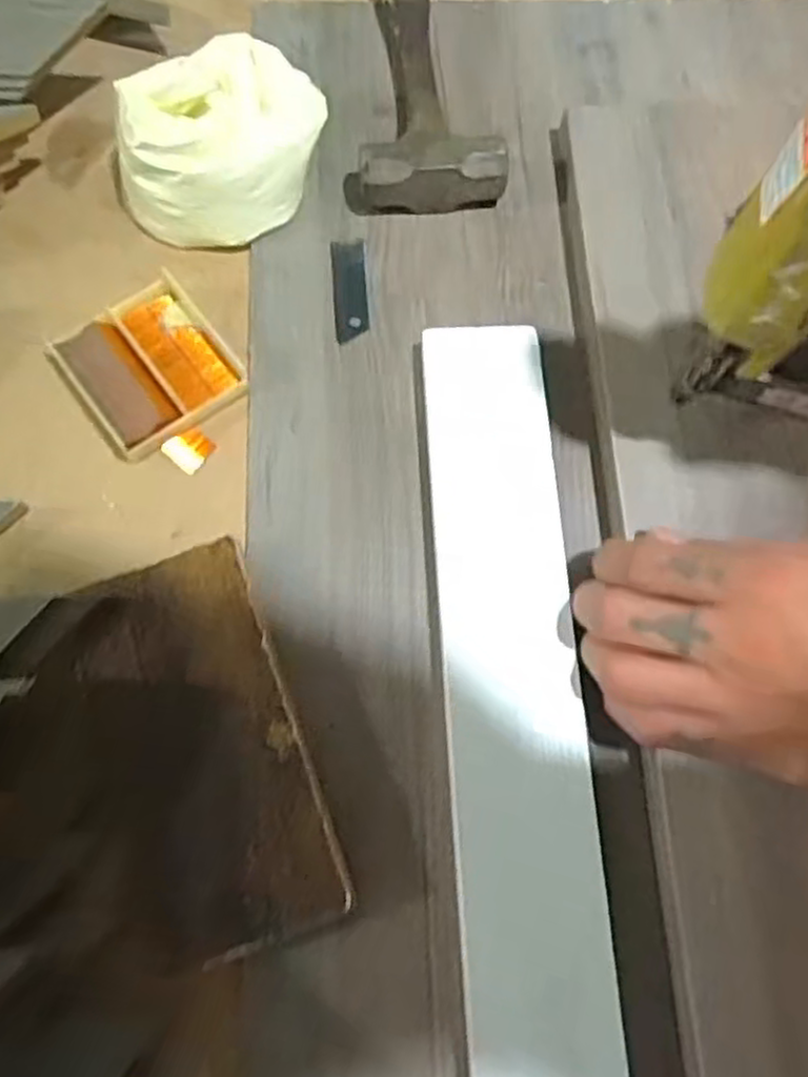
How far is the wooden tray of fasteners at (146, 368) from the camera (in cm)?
35.5
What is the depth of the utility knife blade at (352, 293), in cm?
37.5
